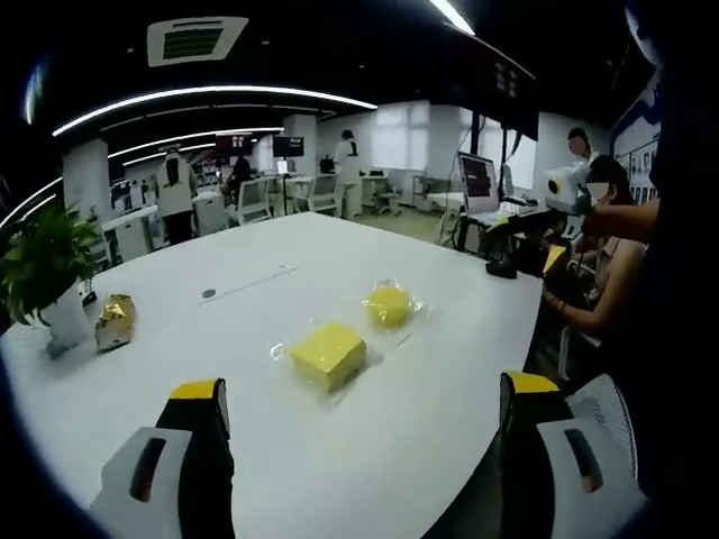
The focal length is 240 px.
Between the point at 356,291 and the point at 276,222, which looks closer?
the point at 356,291

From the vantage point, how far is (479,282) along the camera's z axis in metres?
0.57

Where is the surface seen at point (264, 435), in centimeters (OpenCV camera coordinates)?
(-11.7, 19.5, 21.2)

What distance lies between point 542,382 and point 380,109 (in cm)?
610.5

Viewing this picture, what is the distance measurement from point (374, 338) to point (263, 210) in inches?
106.92

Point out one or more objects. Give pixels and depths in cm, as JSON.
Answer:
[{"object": "white table", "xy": [371, 438], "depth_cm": 22.2}, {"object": "square block", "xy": [329, 353], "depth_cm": 29.8}, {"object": "round block", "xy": [389, 304], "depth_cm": 40.6}]

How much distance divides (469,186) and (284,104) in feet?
18.50

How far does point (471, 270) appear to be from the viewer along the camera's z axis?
63.5 cm

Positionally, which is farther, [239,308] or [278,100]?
[278,100]

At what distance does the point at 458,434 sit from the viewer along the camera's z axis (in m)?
0.22

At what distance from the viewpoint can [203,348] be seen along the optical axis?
326 millimetres

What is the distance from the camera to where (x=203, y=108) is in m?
3.28

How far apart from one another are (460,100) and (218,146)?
3.19 meters

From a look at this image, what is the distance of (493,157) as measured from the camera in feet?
11.88

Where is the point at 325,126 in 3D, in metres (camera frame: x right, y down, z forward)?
(-1.127, -4.153, 5.942)

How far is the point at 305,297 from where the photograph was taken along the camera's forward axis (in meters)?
0.50

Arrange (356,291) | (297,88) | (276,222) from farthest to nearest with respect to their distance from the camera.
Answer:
(297,88) > (276,222) > (356,291)

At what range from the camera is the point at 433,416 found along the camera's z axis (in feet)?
0.81
